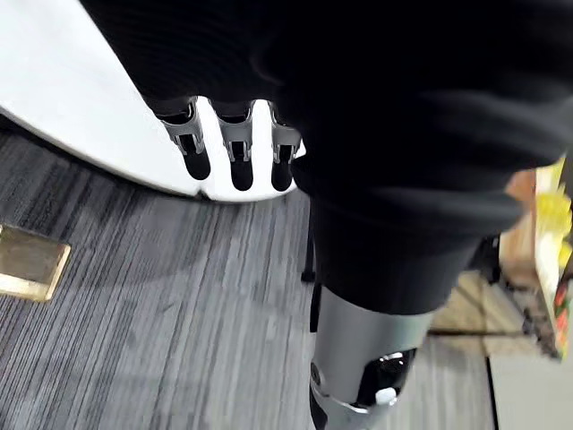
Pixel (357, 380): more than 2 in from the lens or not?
yes
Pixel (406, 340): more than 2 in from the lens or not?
yes
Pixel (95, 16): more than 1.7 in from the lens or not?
yes
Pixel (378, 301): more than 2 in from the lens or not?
yes
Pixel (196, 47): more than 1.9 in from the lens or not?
yes
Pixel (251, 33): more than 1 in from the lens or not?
yes
